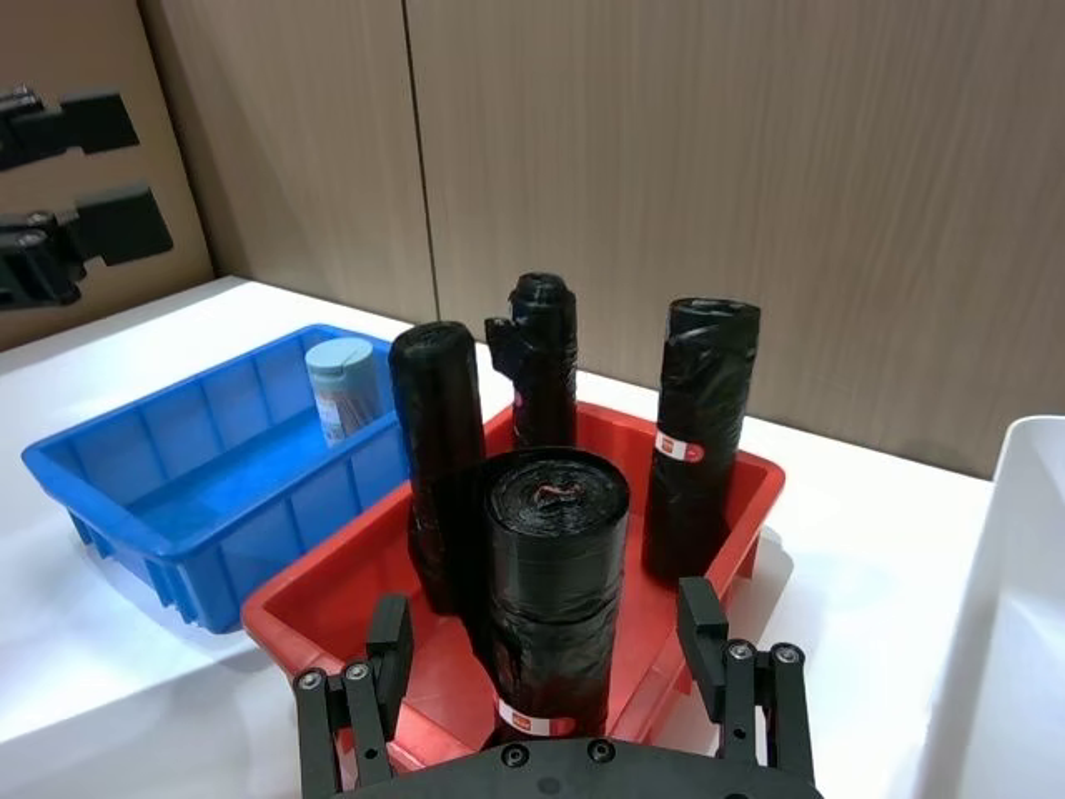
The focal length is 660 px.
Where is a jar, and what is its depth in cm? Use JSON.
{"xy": [343, 387], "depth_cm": 47.3}
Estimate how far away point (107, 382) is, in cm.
63.9
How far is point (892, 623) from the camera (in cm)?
36.0
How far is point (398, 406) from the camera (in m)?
0.310
